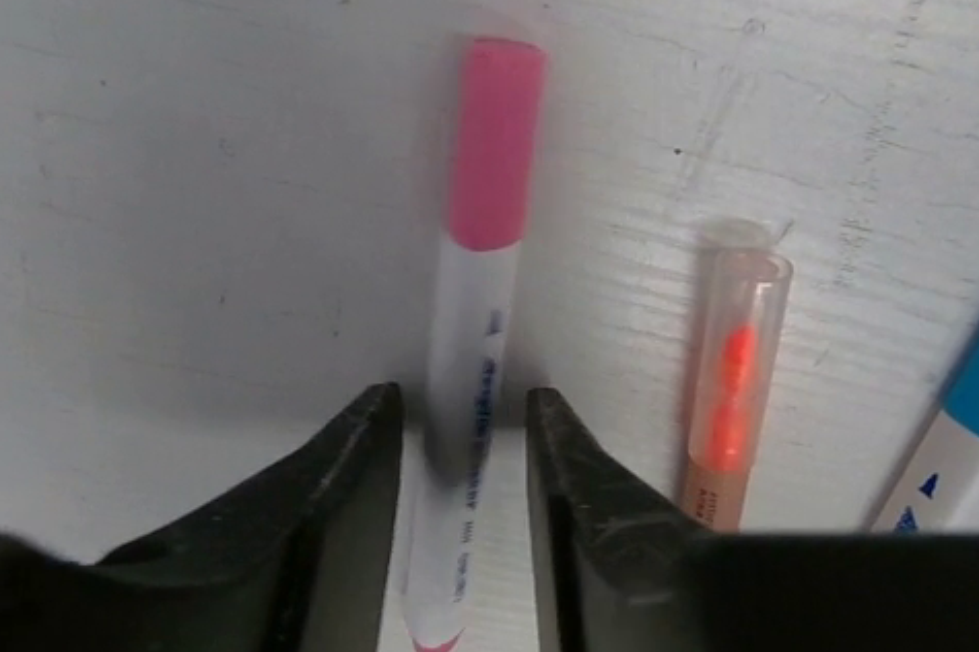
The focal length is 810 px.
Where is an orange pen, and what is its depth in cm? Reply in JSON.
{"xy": [751, 279], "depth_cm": 13.3}
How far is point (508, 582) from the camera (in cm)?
17.0
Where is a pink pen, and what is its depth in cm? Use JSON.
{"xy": [503, 69], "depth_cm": 11.7}
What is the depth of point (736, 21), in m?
0.121
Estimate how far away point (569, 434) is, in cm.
11.5
